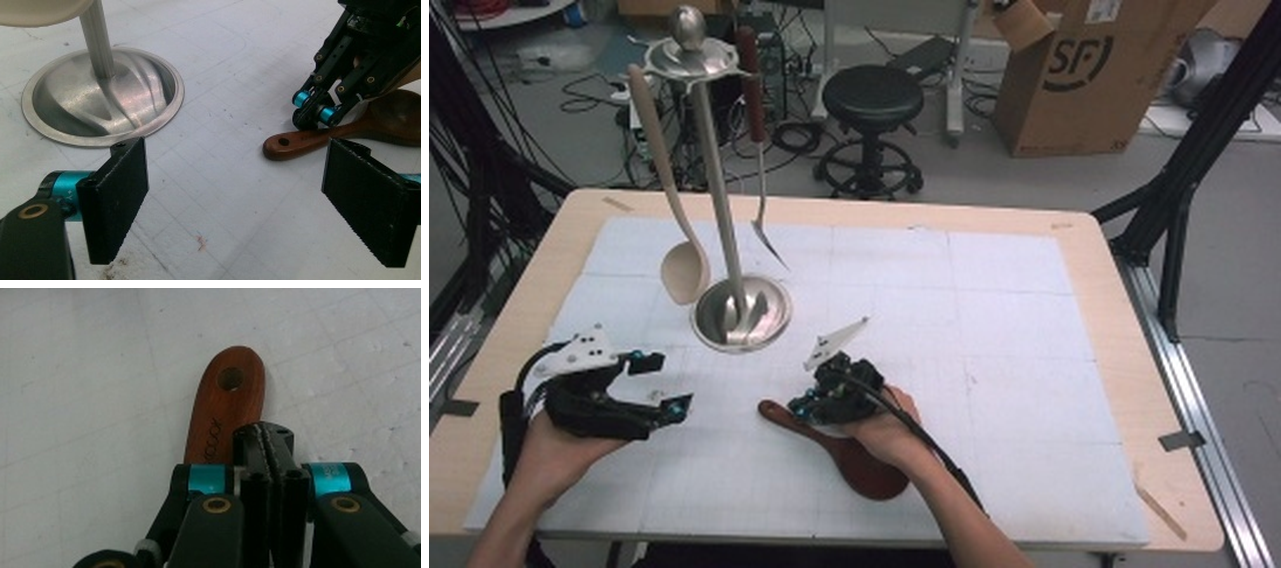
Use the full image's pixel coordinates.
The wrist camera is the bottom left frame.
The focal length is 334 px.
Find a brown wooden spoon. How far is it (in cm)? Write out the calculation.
Location: (222, 400)
Edges: (194, 400), (260, 415)
Size in pixels = sqrt((260 - 194)^2 + (415 - 400)^2) = 68 px
Real size ≈ 2.1 cm
Distance from the camera = focal length * real size / size in pixels = 334 * 2.1 / 68 = 10.3 cm
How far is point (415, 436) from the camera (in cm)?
10.8
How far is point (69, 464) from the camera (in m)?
0.133
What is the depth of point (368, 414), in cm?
11.5
